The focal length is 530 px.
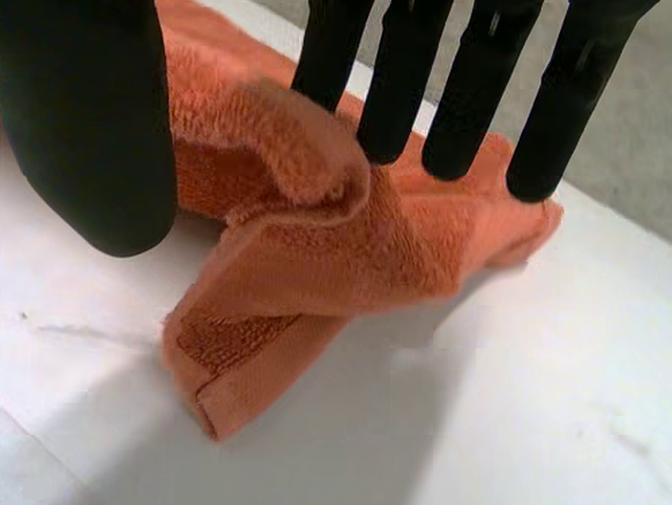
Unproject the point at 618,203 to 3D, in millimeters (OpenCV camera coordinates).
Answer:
(295, -52, 548)

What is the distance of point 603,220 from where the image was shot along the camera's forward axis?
513 mm

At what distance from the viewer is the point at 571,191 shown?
0.55 meters

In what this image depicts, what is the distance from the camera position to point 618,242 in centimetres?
46.7

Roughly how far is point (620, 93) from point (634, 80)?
0.02 m

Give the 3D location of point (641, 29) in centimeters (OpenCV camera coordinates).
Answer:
(28.8, -21.1, 48.8)

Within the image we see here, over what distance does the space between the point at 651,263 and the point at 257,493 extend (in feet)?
1.39

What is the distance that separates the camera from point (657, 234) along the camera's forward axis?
543 millimetres

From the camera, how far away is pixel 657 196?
1.745ft

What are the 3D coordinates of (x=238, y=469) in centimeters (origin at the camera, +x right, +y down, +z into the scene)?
(-3.0, 6.6, 16.4)

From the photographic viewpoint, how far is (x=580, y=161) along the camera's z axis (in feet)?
1.81

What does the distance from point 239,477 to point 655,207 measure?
0.53m

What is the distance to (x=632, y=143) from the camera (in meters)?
0.53

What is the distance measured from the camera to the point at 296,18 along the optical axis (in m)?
0.64

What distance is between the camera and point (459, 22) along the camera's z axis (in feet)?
1.81
